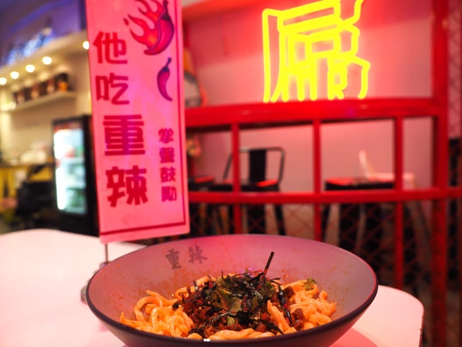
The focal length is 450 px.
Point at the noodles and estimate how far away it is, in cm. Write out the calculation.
Position in the image: (234, 308)
Opposite edges: (121, 314), (335, 302)
Span in the image = sqrt((335 - 121)^2 + (314 - 302)^2) = 214 px
Real span: about 14.2 cm
Distance from the camera = focal length * real span / span in the image = 450 * 14.2 / 214 = 29.9 cm
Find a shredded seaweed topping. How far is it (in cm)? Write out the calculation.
Position in the image: (235, 302)
Opposite edges: (175, 306), (284, 294)
Span in the image = sqrt((284 - 175)^2 + (306 - 294)^2) = 110 px
Real span: about 7.4 cm
Distance from the camera = focal length * real span / span in the image = 450 * 7.4 / 110 = 30.3 cm
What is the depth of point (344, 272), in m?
0.31
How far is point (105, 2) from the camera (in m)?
0.37
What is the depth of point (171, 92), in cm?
39.6
